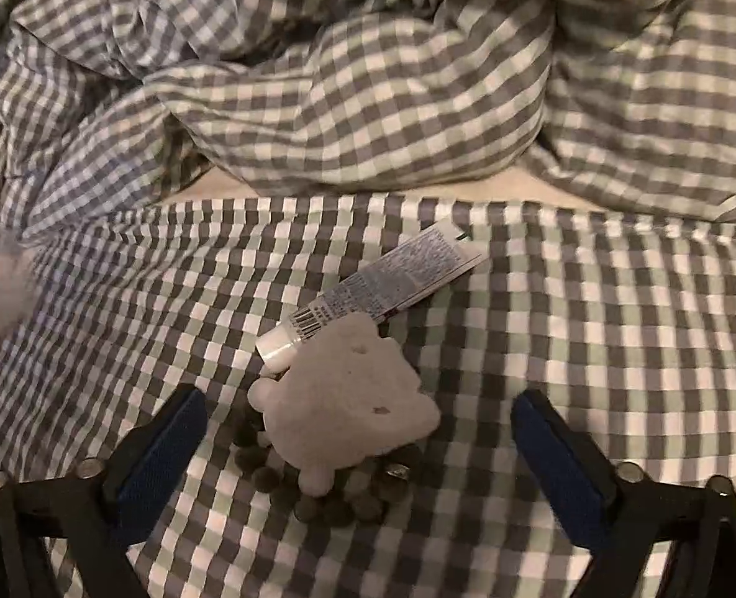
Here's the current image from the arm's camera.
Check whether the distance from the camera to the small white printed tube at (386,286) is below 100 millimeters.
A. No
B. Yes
A
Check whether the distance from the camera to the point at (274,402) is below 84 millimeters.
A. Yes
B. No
B
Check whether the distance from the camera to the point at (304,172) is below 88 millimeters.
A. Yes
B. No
B
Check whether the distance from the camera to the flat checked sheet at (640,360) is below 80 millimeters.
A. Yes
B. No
B
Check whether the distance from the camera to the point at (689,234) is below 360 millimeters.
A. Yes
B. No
A
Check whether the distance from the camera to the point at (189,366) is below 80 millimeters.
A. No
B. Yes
A
